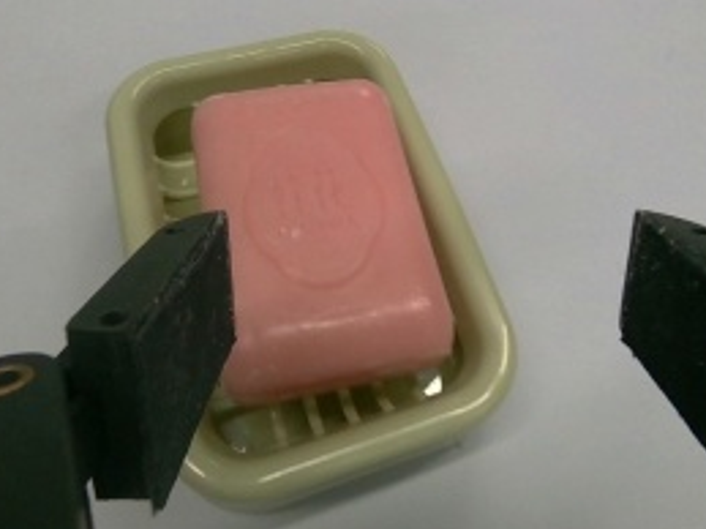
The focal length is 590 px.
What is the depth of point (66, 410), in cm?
6.1
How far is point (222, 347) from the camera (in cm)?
9.2
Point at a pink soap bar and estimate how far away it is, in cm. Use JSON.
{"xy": [325, 227], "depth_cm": 13.8}
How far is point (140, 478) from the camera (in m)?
0.069
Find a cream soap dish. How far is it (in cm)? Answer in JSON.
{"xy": [475, 396], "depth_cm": 13.4}
